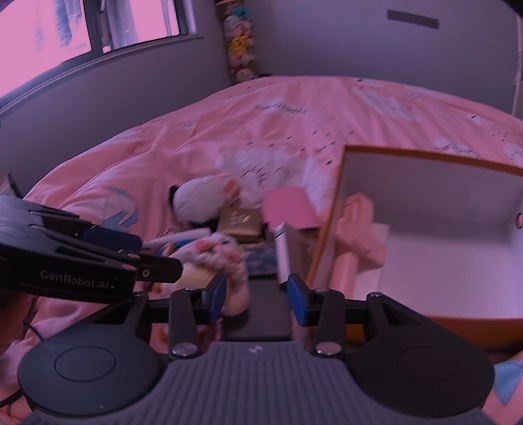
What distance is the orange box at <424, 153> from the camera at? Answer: 9.8in.
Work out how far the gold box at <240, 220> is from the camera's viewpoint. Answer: 13.9in.
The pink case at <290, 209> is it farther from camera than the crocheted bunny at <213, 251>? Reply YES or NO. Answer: YES.
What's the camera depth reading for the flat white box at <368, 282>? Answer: 10.0in.
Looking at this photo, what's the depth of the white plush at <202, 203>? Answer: 14.3in.
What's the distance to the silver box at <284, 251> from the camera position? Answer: 11.2in.
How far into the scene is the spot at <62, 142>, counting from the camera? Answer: 39.6in.
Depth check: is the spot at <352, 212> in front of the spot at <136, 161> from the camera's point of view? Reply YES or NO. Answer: YES.
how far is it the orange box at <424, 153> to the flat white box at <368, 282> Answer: 7.0in.
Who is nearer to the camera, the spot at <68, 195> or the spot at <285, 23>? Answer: The spot at <68, 195>.
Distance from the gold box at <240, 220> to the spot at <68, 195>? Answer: 13.5in.
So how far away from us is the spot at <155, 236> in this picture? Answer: 14.5in.
